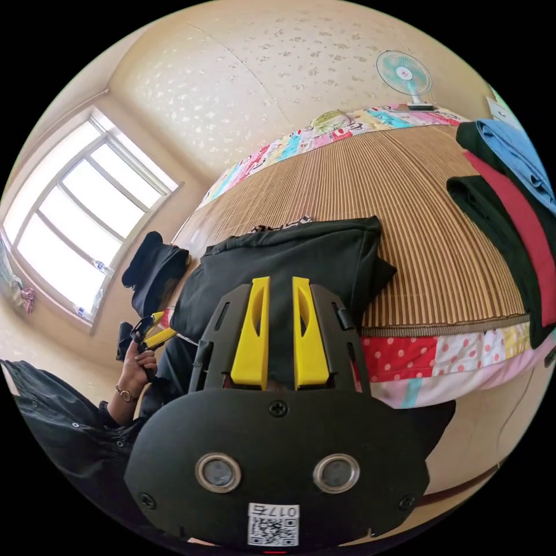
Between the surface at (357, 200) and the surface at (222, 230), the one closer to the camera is the surface at (357, 200).
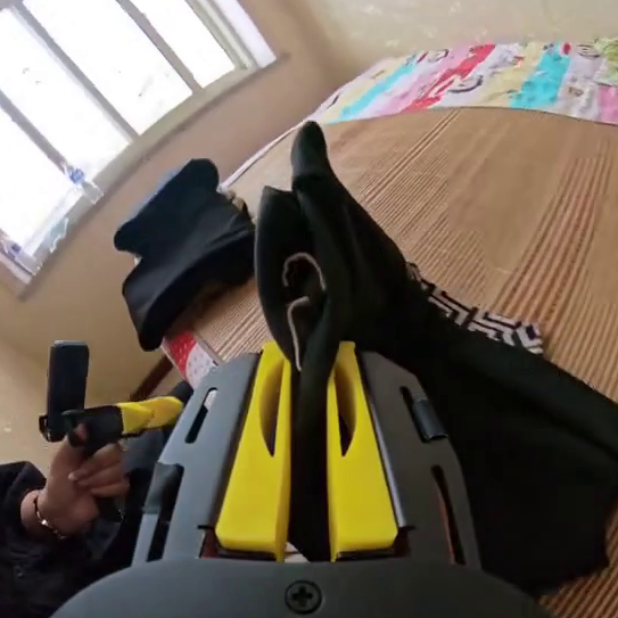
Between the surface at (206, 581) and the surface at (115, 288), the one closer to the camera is the surface at (206, 581).
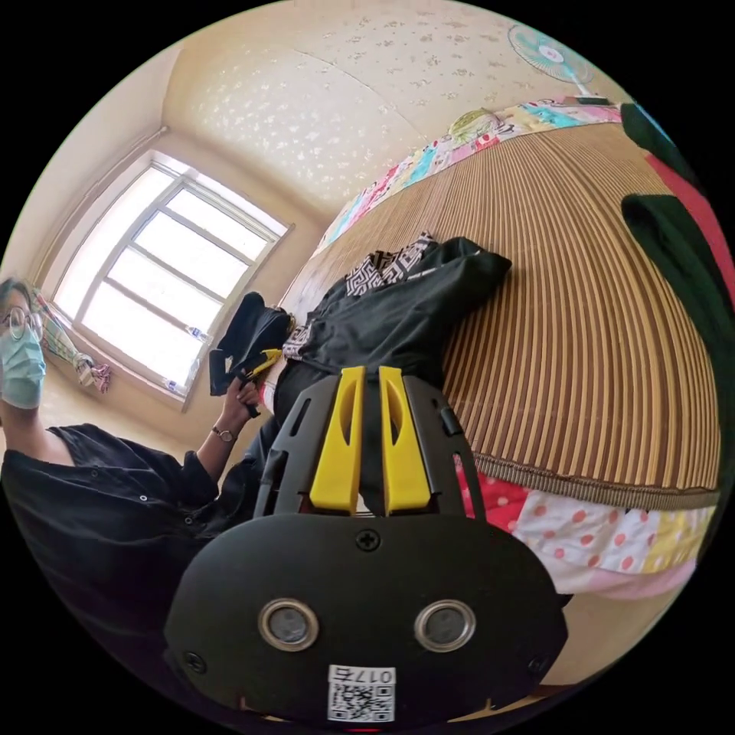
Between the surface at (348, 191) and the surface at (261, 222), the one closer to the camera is the surface at (348, 191).
